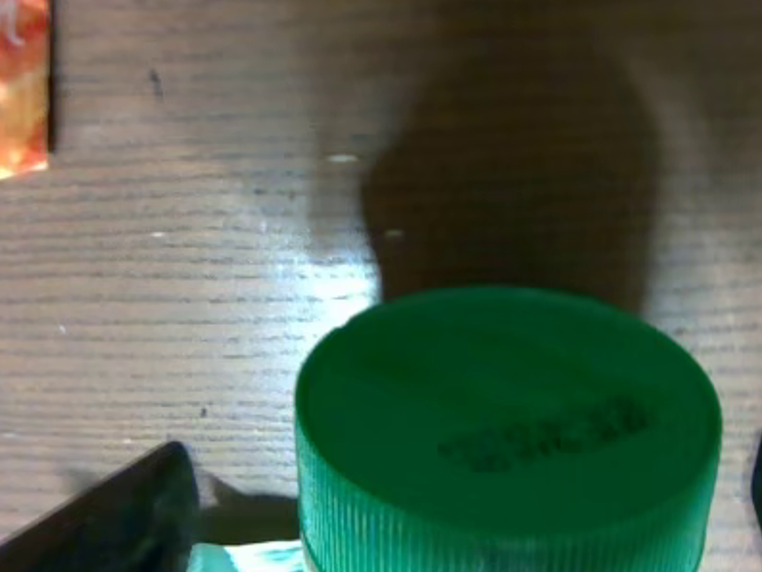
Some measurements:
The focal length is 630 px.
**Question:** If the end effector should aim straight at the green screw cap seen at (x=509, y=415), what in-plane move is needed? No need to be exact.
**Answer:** 7 millimetres to the right / 14 millimetres up

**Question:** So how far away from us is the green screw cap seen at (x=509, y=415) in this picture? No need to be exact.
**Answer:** 89 millimetres

